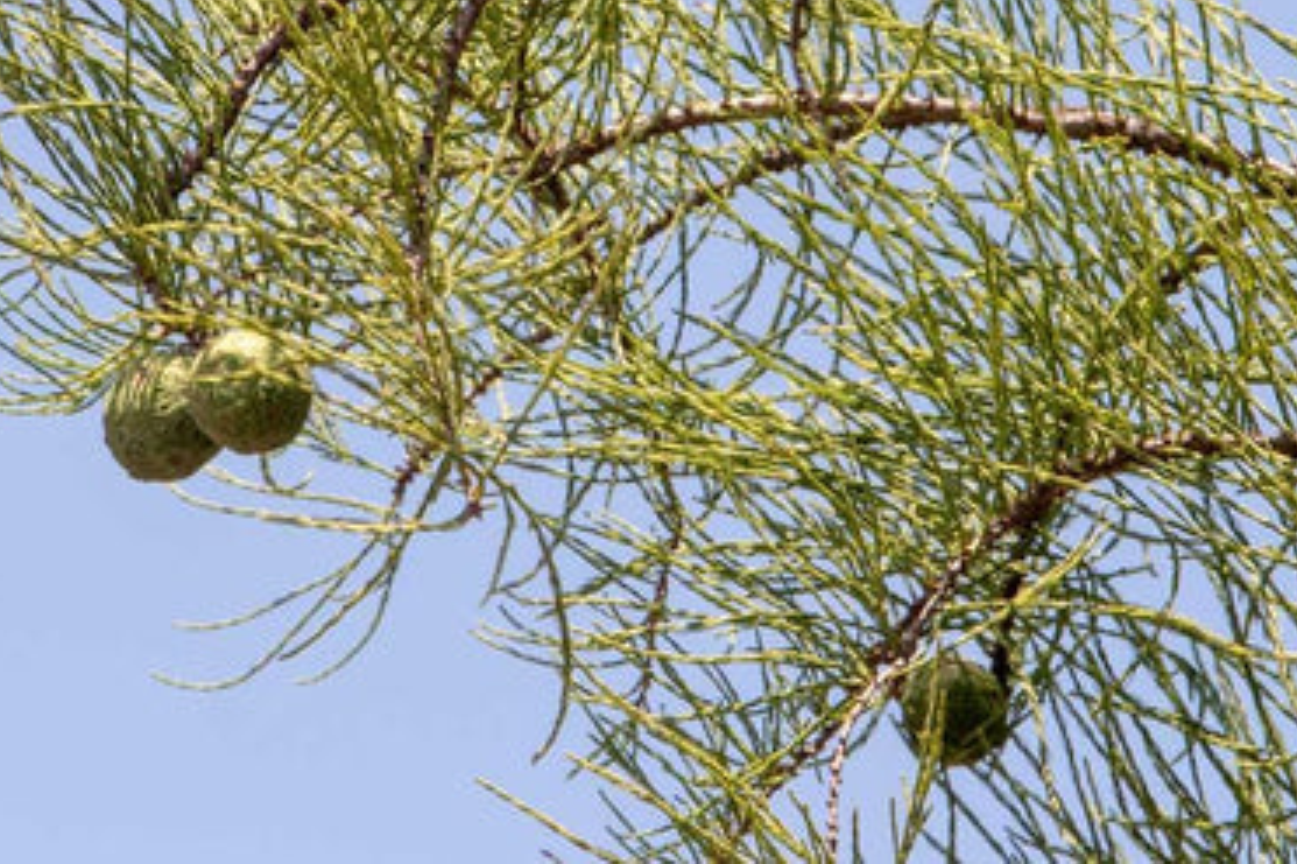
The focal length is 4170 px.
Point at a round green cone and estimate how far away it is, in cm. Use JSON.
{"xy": [249, 393], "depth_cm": 82.4}
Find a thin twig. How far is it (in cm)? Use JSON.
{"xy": [1092, 473], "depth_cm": 85.8}
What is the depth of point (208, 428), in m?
0.831
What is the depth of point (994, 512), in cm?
87.8
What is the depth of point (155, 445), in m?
0.850
